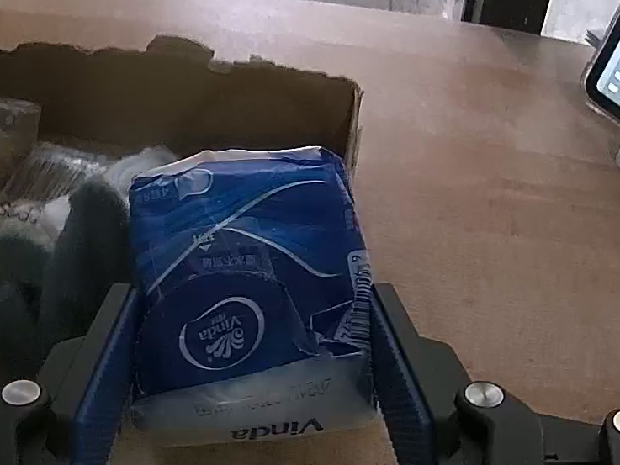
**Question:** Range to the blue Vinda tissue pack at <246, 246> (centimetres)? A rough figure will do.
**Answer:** About 12 centimetres from the camera.

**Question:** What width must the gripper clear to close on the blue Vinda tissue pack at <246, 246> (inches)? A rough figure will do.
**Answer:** Roughly 2 inches.

